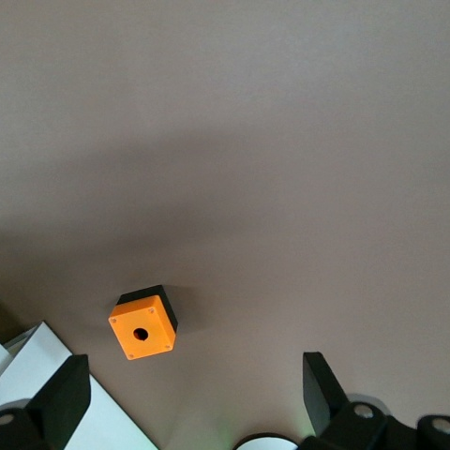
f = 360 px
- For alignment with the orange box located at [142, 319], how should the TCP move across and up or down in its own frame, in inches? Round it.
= 4 to the left, 4 down
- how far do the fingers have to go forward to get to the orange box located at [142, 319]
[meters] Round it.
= 0.34
